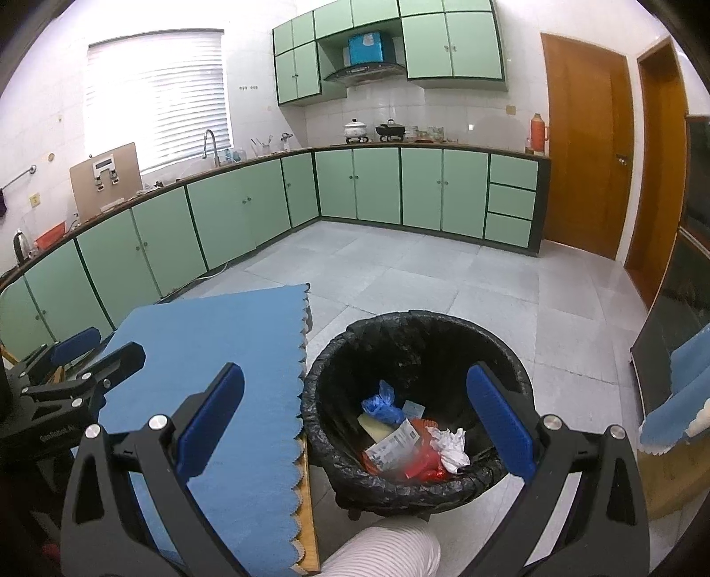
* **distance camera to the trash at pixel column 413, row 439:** 0.5 m
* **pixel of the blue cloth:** column 212, row 345
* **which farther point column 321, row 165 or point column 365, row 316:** point column 321, row 165
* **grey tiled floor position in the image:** column 444, row 275
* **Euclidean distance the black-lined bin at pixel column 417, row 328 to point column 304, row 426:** 0.3 m
